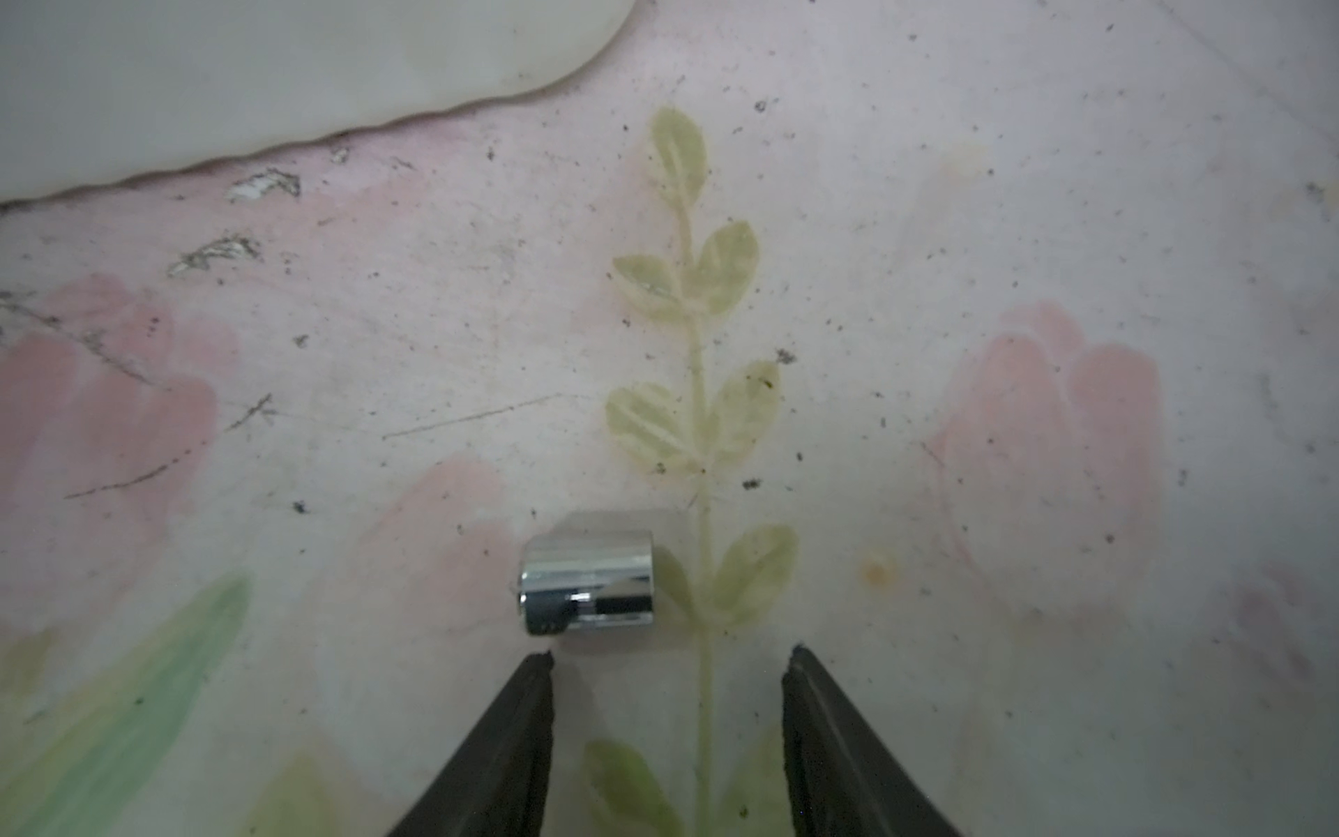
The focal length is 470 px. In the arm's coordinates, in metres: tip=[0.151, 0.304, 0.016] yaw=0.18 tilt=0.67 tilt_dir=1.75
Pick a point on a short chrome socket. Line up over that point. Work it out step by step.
Short chrome socket: at (586, 583)
Where the gripper would land: (665, 670)
Offset right in the picture: about -0.016 m
Offset up in the picture: about 0.017 m
Picture right, in the arm's axes = (cos(yaw), sin(yaw)) = (cos(0.18), sin(0.18)) = (0.984, 0.179)
Picture up, in the arm's axes = (-sin(yaw), cos(yaw)) = (-0.179, 0.984)
Move = offset right * picture right + offset up * picture up = -0.016 * (0.984, 0.179) + 0.017 * (-0.179, 0.984) = (-0.019, 0.014) m
New position = tip + move = (0.151, 0.304) + (-0.019, 0.014) = (0.132, 0.318) m
Length of the move = sqrt((-0.019)^2 + 0.014^2) = 0.024 m
Lined up already (within 0.02 m)? 0.024 >= 0.02, so no
